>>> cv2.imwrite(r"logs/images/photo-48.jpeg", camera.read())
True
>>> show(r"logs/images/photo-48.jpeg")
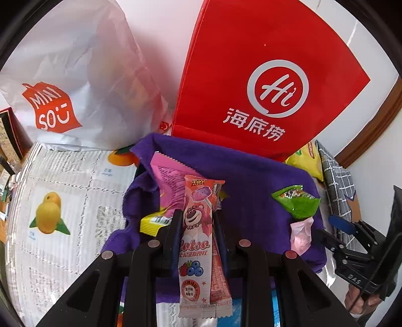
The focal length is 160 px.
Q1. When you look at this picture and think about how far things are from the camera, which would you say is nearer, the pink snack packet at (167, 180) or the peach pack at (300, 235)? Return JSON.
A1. {"value": "pink snack packet"}

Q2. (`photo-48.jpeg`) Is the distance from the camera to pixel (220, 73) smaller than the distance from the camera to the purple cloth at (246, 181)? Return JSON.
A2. {"value": true}

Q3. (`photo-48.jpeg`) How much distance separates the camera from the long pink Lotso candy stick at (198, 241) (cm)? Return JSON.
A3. {"value_cm": 9.6}

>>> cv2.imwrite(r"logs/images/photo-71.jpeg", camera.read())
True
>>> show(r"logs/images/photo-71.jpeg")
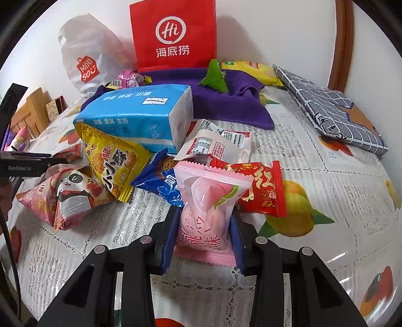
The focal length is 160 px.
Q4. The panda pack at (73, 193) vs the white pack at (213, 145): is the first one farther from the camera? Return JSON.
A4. {"value": false}

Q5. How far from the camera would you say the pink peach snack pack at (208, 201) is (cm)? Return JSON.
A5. {"value_cm": 9.0}

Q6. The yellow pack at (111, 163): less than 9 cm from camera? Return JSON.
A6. {"value": false}

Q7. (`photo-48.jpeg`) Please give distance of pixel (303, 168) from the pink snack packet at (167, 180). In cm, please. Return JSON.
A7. {"value_cm": 29.9}

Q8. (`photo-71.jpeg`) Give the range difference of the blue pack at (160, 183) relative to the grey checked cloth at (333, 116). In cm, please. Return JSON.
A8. {"value_cm": -7.8}

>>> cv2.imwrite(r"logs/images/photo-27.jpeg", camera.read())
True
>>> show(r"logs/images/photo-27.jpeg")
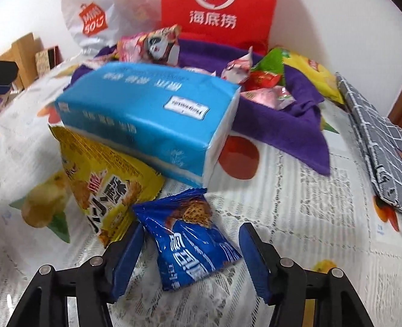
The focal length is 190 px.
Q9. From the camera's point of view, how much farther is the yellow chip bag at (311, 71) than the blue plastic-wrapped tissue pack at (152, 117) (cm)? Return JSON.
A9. {"value_cm": 18.6}

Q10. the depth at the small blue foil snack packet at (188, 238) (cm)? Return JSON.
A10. {"value_cm": 10.3}

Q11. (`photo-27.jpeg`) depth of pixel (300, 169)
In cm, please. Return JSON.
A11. {"value_cm": 16.9}

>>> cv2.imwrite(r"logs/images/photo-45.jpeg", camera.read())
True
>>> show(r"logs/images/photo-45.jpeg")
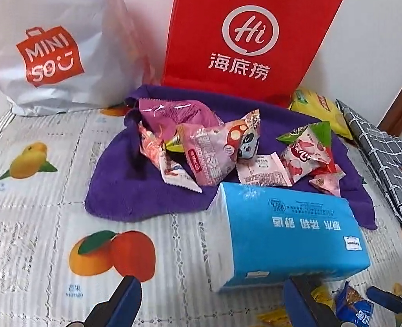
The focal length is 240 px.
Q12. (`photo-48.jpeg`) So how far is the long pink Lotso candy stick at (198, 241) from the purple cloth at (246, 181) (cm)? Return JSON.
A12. {"value_cm": 18.1}

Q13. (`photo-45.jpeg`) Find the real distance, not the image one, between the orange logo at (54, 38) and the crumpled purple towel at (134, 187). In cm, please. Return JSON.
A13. {"value_cm": 23.2}

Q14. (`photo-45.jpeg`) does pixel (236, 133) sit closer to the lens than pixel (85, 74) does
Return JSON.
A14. {"value": true}

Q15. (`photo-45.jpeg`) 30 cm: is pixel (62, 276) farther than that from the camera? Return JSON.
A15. {"value": false}

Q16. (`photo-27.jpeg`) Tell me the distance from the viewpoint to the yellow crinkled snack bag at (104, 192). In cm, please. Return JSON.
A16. {"value_cm": 10.1}

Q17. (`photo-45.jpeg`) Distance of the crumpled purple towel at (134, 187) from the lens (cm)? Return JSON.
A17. {"value_cm": 21.4}

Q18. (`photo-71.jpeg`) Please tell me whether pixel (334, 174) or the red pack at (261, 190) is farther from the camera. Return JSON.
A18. {"value": "pixel (334, 174)"}

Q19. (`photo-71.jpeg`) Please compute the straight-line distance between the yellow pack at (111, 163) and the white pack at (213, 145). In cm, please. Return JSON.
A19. {"value_cm": 10.0}

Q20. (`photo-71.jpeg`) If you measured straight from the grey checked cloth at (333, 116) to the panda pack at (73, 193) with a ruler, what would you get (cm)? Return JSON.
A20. {"value_cm": 38.9}

